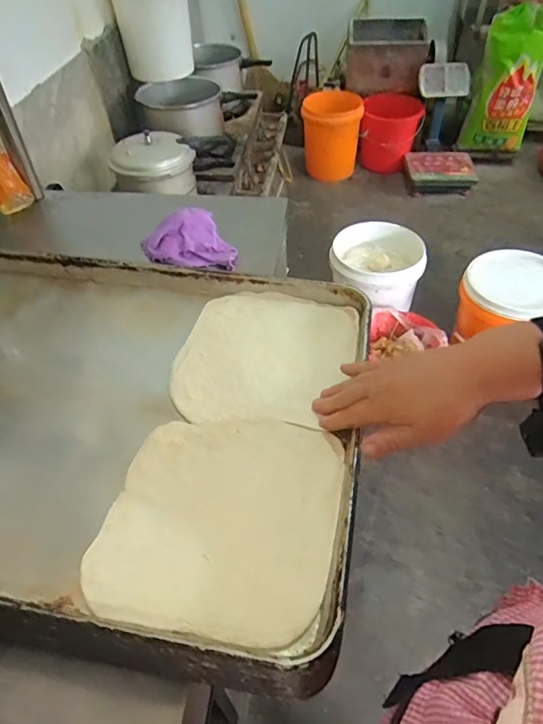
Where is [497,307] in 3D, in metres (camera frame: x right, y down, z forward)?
(0.667, -0.161, 1.448)

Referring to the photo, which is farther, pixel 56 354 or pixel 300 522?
pixel 56 354

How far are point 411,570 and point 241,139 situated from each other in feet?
5.908

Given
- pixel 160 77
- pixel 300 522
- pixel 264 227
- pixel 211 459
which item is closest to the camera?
pixel 300 522

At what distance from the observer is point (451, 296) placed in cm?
212.0

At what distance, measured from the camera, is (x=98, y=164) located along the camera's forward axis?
1757 mm

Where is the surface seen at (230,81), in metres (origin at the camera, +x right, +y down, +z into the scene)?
(-0.174, -1.193, 2.093)

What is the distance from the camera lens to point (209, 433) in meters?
0.473

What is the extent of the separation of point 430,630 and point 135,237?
1130 mm

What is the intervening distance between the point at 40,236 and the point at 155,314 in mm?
563

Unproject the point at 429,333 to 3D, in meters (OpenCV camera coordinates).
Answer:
(0.488, -0.090, 1.520)

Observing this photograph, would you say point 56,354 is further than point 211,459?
Yes

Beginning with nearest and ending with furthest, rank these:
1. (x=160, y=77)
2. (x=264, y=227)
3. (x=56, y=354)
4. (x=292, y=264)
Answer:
(x=56, y=354) < (x=264, y=227) < (x=160, y=77) < (x=292, y=264)

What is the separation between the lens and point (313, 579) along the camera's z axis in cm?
38.3

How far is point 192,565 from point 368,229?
5.024ft

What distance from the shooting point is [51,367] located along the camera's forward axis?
55.6 centimetres

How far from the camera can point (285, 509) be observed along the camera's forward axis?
42.0 centimetres

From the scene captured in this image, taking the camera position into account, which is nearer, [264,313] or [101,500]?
[101,500]

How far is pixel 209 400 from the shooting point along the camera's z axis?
50.2cm

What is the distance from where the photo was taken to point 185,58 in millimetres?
1953

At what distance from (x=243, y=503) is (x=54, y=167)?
5.144ft

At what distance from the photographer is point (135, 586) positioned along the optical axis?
14.87 inches

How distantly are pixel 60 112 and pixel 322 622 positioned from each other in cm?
172.3
